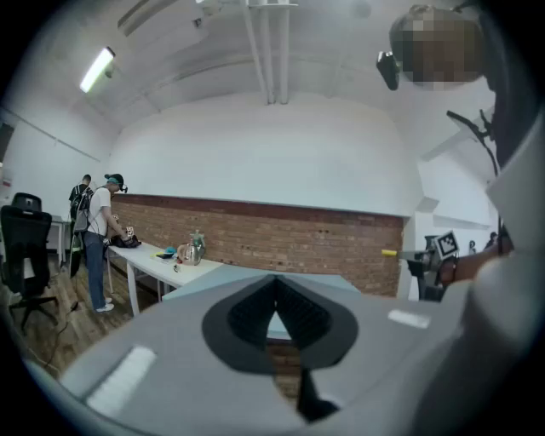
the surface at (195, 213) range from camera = 1.345 m
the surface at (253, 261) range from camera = 1.252 m
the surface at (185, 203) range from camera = 1.365 m
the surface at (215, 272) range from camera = 0.977 m
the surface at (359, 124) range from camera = 1.252 m
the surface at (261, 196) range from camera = 1.192 m
